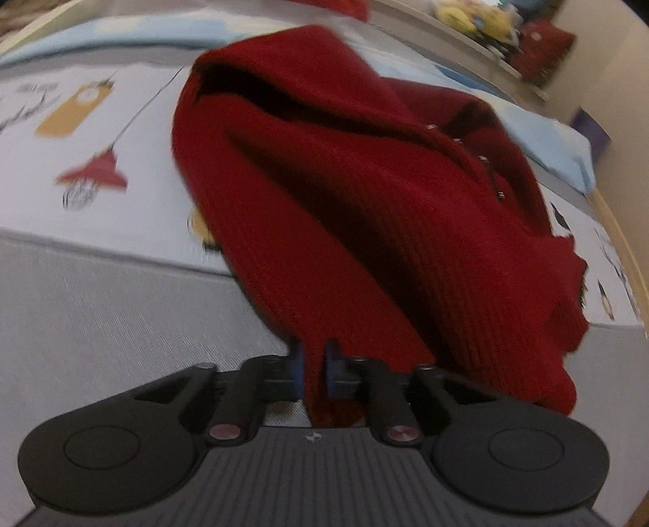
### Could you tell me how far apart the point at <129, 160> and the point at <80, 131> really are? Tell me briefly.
roughly 9.5 cm

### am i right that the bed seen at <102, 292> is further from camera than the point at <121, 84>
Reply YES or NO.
NO

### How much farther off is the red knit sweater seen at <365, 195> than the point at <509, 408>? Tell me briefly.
13.2 cm more distance.

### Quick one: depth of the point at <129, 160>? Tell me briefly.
Its depth is about 22.0 cm.

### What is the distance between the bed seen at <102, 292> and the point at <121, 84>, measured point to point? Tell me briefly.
I get 31.0 cm.

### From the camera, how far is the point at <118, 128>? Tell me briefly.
Close to 23.7 cm.

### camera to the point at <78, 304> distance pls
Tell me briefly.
15.0 cm from the camera.

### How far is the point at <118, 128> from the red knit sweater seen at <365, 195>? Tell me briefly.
Looks like 26.0 cm.

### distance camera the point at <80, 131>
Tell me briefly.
22.0 cm or so.

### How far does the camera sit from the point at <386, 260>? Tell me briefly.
19.3 cm, roughly.

